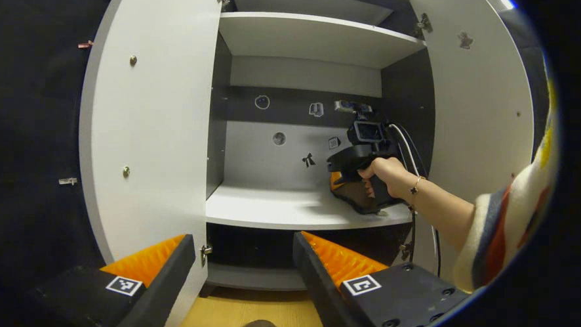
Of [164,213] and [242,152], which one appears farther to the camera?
[242,152]

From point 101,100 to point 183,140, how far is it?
15.5 cm

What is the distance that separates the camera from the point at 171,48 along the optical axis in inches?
6.47

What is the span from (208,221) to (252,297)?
0.327 meters

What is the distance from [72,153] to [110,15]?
930 millimetres

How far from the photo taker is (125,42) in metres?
0.093

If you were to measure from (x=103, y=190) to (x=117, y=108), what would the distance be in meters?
0.069

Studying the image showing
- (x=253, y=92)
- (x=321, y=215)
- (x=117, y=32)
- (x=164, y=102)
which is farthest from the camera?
(x=253, y=92)

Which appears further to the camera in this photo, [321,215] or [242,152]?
[242,152]

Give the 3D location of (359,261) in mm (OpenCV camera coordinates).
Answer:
(44, 66, 109)

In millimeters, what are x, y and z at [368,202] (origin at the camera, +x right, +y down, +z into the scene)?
(169, 97, 423)

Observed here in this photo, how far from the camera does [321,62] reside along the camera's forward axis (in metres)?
0.580

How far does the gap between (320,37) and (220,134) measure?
0.378 m

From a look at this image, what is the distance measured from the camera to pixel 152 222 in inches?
6.84

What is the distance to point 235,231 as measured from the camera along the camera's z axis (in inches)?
24.84

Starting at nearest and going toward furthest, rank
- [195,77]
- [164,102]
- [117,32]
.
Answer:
[117,32]
[164,102]
[195,77]

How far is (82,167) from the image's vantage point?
0.088 meters

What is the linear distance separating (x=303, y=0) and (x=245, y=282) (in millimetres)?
850

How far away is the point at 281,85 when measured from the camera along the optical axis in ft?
1.929

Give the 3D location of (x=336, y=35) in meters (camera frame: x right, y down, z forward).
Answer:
(0.125, -0.321, 0.391)

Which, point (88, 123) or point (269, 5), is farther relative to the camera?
point (269, 5)

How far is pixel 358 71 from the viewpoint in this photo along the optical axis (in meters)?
0.594

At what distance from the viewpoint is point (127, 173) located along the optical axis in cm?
13.1
